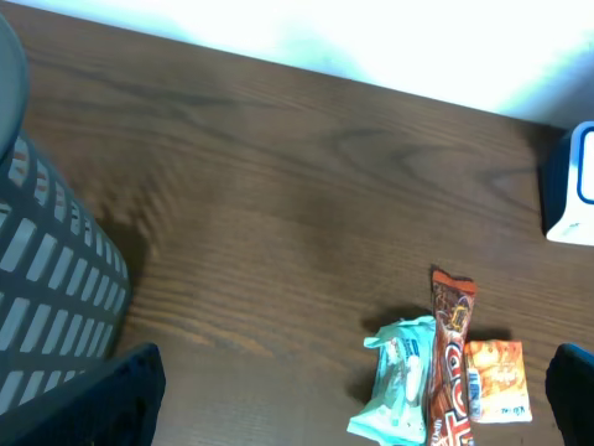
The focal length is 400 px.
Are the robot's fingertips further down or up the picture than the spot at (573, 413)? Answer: up
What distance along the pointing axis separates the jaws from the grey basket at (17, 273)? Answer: 100 millimetres
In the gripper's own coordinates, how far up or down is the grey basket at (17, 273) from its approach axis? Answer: down by 40 millimetres
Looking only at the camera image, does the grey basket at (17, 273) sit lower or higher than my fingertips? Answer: higher
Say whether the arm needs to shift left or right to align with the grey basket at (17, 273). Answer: left
